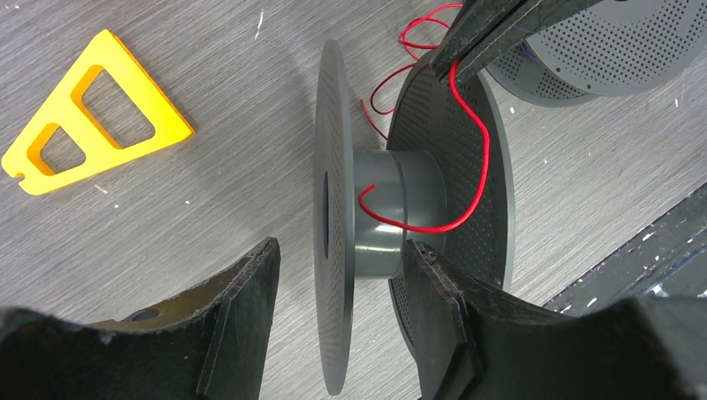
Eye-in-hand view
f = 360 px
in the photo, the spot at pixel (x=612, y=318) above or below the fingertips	below
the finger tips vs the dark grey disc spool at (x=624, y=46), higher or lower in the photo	lower
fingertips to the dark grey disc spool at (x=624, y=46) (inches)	11.3
